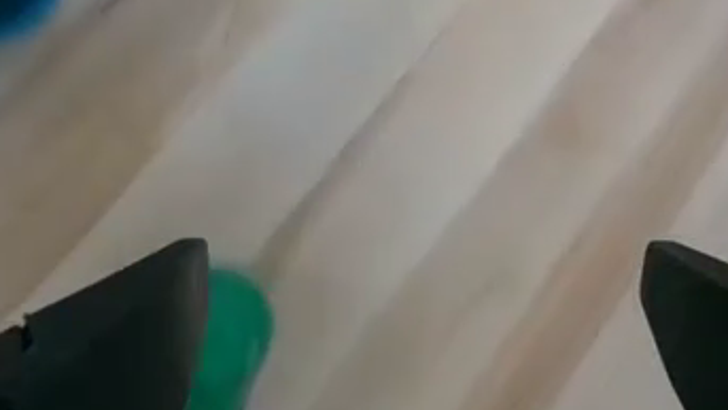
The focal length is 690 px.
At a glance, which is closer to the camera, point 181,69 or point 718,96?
point 181,69

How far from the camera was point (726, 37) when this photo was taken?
345 mm

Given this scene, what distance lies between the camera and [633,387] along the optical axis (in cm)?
35.0

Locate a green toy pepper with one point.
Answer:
(221,366)

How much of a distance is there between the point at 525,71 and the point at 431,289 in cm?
10.4

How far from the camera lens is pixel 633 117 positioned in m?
0.326

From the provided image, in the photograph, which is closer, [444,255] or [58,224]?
[58,224]

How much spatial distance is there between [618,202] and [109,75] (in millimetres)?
234

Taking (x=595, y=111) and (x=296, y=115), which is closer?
(x=296, y=115)

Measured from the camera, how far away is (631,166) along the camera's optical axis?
0.329 meters

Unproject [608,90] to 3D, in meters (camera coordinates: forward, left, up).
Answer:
(0.317, -0.114, 0.054)

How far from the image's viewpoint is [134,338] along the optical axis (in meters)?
0.081

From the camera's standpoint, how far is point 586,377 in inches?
13.32

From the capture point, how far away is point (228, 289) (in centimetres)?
24.8

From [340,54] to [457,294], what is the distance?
11.6 cm

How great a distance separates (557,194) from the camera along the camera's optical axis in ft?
1.036

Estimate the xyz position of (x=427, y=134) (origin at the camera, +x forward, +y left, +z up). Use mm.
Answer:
(287, -27, 30)

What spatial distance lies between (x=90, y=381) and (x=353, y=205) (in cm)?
21.0
